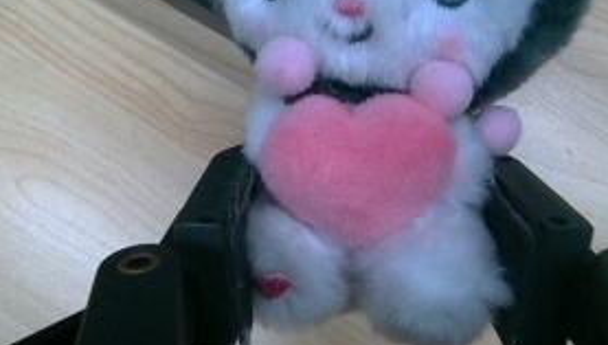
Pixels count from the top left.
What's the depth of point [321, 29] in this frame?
2.8 inches

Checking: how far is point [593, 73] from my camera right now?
7.5 inches

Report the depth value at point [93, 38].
7.9 inches

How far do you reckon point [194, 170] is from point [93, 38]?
2.8 inches

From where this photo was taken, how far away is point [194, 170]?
7.6 inches

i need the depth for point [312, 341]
7.3 inches

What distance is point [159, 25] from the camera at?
7.9 inches

